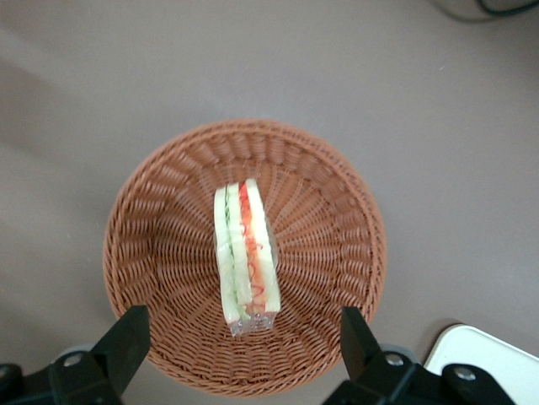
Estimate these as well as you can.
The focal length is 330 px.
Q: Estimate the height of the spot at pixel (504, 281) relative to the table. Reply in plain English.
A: The spot at pixel (504, 281) is 0.0 centimeters above the table.
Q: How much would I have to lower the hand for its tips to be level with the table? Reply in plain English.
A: The fingertips are 23.0 centimeters off the table.
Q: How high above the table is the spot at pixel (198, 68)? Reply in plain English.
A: The spot at pixel (198, 68) is 0.0 centimeters above the table.
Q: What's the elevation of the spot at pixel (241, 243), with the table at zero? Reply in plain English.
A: Measured up from the table, the spot at pixel (241, 243) is at 9.2 centimeters.
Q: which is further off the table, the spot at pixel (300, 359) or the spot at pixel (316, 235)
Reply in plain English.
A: The one that's higher is the spot at pixel (300, 359).
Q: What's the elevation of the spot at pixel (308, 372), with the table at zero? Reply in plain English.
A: The spot at pixel (308, 372) is 5.7 centimeters above the table.
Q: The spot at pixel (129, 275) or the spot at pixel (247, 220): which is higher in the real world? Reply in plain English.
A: Of the spot at pixel (129, 275) and the spot at pixel (247, 220), the spot at pixel (247, 220) is higher.
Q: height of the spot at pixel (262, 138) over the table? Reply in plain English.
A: Measured up from the table, the spot at pixel (262, 138) is at 4.5 centimeters.
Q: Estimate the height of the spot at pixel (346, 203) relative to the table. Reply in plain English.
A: The spot at pixel (346, 203) is 3.9 centimeters above the table.
